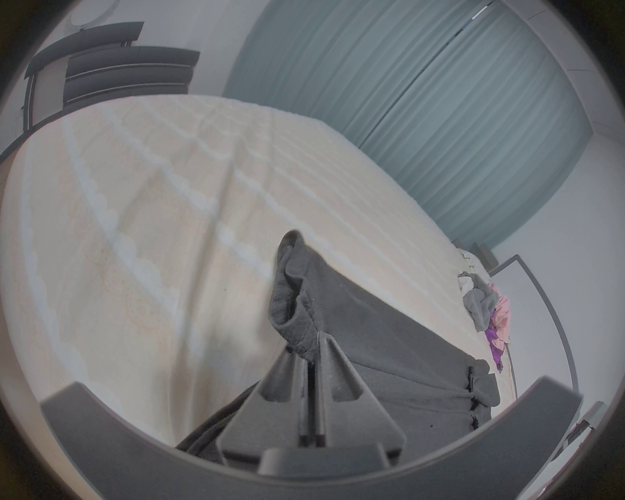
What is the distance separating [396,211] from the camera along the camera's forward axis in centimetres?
50.0

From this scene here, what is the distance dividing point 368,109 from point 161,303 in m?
1.629

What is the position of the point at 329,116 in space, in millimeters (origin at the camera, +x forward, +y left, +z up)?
(1211, -149, 1147)

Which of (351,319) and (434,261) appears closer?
(351,319)

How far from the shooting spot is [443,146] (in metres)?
1.009

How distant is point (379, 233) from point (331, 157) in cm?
29.7

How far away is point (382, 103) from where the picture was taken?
1.005 metres

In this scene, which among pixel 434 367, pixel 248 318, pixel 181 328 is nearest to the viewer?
pixel 181 328

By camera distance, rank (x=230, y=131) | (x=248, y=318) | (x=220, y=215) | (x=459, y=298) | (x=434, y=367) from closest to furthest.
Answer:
1. (x=248, y=318)
2. (x=220, y=215)
3. (x=434, y=367)
4. (x=230, y=131)
5. (x=459, y=298)

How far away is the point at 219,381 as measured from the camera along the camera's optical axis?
7.4 cm

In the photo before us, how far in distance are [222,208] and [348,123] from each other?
59.82 inches

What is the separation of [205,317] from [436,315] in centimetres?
35.7

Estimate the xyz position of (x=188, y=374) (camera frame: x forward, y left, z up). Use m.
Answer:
(0.067, 0.068, -0.068)

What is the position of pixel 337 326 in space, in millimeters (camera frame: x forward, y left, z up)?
(133, -21, -63)

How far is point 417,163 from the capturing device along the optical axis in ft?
3.875

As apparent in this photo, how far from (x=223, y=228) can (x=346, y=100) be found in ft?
5.197

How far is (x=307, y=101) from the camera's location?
1.184 metres

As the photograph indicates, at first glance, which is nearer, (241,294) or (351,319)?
(241,294)

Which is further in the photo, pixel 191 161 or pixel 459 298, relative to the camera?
pixel 459 298

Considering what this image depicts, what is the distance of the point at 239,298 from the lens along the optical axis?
0.111 m

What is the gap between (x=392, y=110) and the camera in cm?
101.6

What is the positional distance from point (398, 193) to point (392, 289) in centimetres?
74.1

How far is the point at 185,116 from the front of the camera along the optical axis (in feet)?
0.655
